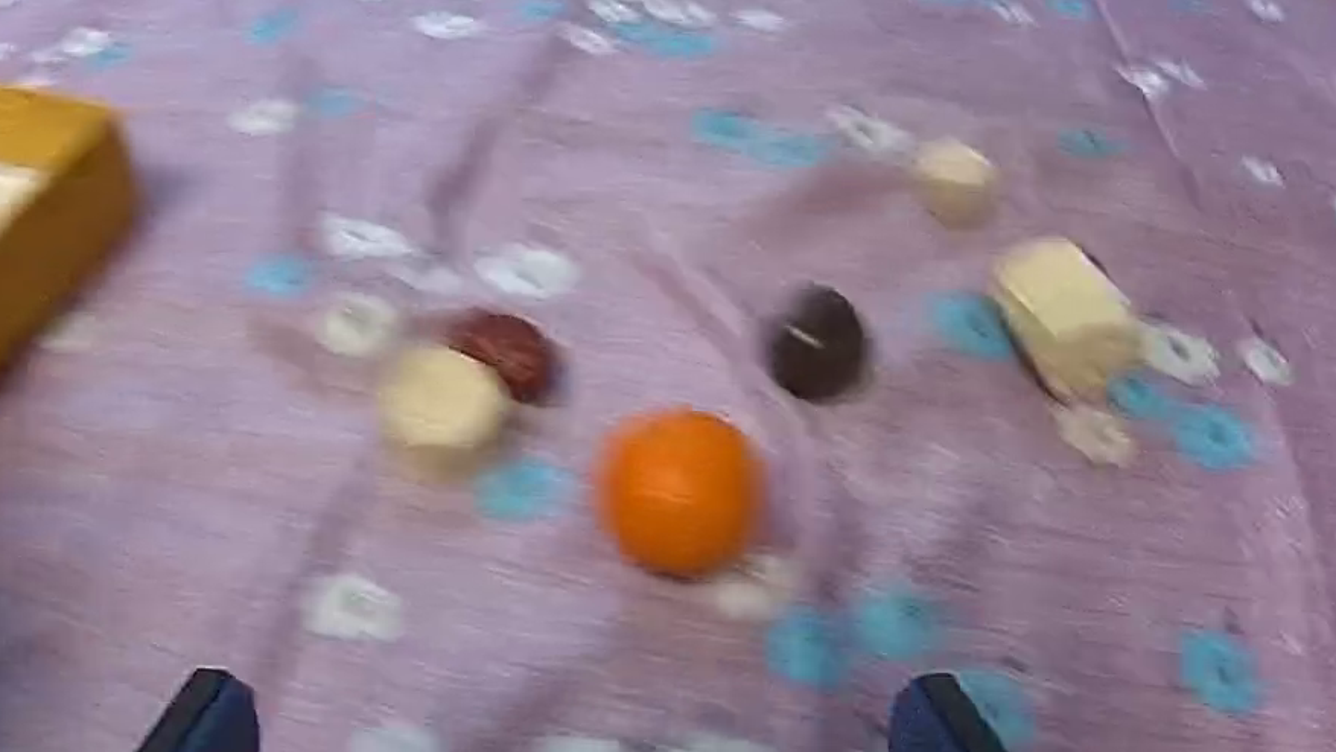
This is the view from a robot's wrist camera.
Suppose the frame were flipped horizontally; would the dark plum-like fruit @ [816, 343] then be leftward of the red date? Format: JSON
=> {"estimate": "yes"}
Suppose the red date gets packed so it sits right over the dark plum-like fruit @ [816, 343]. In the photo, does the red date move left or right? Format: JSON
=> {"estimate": "right"}
